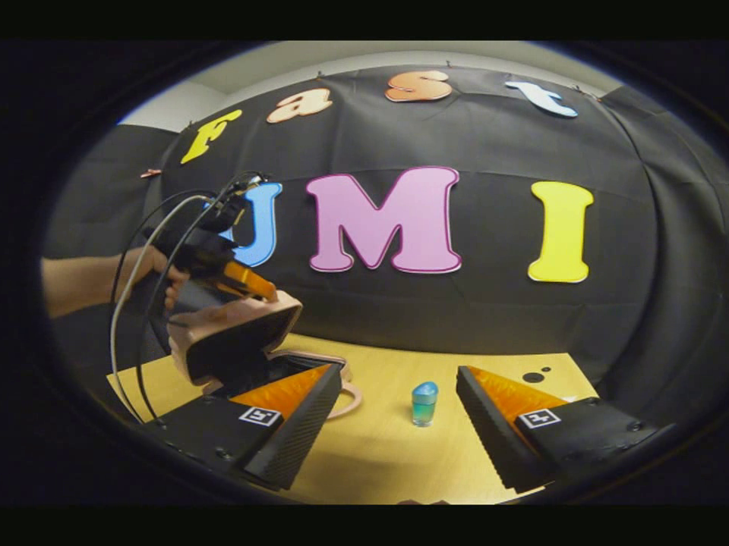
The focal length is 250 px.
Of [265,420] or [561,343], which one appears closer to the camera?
[265,420]

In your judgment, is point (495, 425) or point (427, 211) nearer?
point (495, 425)

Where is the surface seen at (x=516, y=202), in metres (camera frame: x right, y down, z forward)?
(0.339, -0.187, 0.447)

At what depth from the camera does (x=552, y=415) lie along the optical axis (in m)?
0.054

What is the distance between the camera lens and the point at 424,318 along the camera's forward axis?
0.593 meters

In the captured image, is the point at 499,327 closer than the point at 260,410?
No

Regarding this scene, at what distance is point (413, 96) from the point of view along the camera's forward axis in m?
0.479

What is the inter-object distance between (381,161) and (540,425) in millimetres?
607

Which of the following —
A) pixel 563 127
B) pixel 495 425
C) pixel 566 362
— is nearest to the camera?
pixel 495 425

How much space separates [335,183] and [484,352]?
2.138 ft

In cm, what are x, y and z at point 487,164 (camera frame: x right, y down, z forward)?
(27.2, -29.2, 45.2)

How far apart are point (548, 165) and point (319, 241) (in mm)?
623

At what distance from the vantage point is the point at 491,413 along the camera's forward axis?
76 mm

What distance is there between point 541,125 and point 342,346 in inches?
36.76

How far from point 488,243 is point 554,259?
182mm

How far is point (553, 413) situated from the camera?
0.182 ft

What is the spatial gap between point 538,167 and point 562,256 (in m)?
0.257

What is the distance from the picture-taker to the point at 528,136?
0.399 meters

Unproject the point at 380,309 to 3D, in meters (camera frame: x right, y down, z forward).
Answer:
(0.039, 0.106, 0.620)

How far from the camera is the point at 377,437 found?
0.343 meters

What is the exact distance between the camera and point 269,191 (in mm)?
620

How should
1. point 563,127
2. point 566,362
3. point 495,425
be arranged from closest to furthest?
point 495,425
point 563,127
point 566,362

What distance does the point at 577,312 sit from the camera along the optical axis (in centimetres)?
45.1
